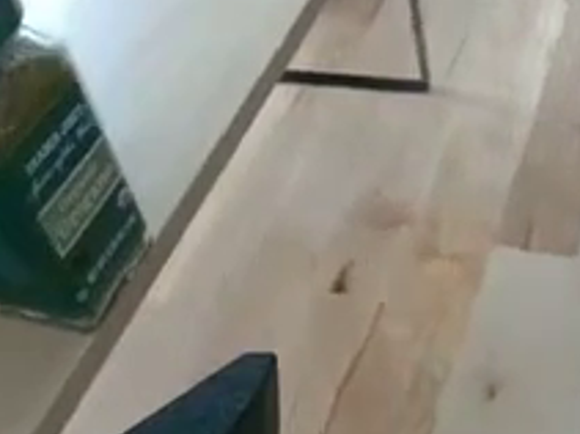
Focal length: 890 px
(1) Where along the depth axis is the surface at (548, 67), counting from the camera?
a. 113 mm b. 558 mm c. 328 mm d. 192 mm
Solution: b
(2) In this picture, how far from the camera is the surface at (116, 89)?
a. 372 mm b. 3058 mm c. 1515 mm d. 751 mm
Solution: a
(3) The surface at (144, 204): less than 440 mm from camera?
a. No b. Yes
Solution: b
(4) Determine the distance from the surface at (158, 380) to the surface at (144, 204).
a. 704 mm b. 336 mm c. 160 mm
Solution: c
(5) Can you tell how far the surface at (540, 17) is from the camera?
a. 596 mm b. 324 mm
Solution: a
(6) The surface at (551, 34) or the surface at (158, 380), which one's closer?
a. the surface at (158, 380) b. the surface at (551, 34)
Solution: a
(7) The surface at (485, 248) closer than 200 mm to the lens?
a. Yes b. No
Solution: b
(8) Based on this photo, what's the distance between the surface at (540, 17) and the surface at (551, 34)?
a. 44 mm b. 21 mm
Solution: b
